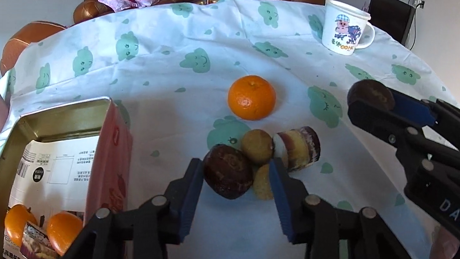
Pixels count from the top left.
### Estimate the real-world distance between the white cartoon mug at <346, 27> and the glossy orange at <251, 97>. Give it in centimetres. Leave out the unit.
27.3

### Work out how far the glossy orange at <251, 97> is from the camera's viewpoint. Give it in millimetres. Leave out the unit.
177

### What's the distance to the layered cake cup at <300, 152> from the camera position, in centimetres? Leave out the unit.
13.5

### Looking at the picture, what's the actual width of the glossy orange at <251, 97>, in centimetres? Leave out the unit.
4.7

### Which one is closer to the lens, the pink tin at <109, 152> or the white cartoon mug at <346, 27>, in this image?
pink tin

